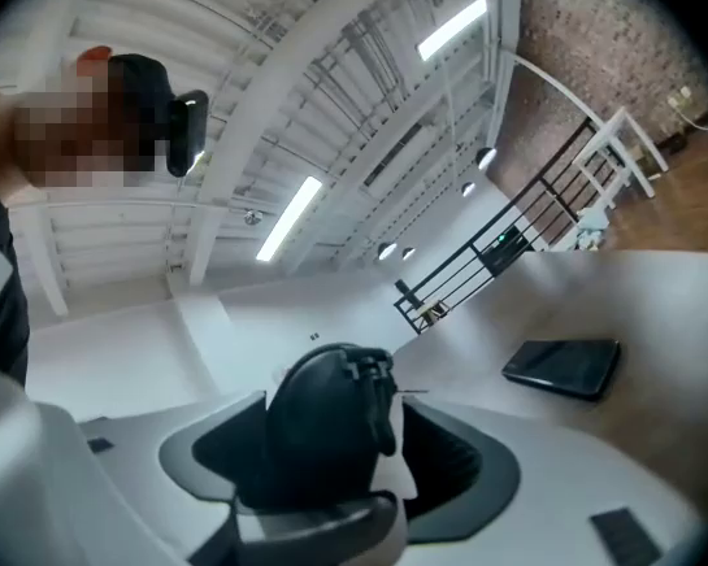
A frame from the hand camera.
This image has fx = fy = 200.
Estimate depth: point (263, 159). (Unit: metres)
Answer: 1.88 m
Estimate depth: point (159, 335). (Unit: metres)
Answer: 1.58 m
Estimate depth: point (351, 207). (Unit: metres)
Answer: 4.01 m
Estimate depth: point (392, 161). (Unit: metres)
Answer: 3.00 m
Estimate depth: point (434, 339). (Unit: metres)
Answer: 0.77 m
Estimate depth: point (403, 133). (Unit: metres)
Answer: 2.59 m
How far do you reckon point (159, 335) is from point (434, 339) in metres?
Answer: 2.72 m
